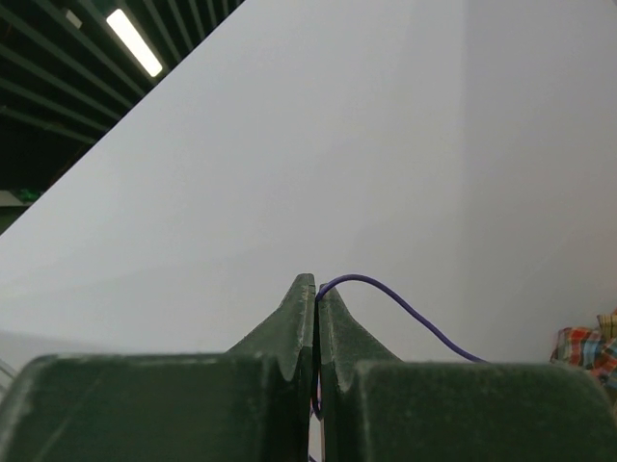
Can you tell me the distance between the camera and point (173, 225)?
26.65 inches

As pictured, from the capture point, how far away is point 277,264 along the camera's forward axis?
70.4 centimetres

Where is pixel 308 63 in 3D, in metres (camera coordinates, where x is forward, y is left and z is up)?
(0.683, 0.000, 0.275)

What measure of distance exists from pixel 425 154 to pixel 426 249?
0.168 meters

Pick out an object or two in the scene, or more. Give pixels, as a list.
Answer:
- thin purple wire [406,308]

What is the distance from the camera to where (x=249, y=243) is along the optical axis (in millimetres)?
695

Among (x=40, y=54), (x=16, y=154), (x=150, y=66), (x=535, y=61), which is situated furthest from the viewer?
(x=150, y=66)

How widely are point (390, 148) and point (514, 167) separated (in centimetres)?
23.7

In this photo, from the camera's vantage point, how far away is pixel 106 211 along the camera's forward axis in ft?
2.168

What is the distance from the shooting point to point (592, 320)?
794 mm

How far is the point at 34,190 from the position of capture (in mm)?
3024

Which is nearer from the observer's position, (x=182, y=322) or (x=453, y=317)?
(x=182, y=322)

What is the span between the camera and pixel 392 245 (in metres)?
0.729

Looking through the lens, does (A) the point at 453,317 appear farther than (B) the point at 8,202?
No

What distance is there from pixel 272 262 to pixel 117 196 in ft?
0.874

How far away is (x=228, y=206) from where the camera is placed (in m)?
0.686

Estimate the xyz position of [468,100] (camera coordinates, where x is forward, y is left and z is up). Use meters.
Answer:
(0.725, -0.281, 0.230)

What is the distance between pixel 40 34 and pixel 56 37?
0.119m
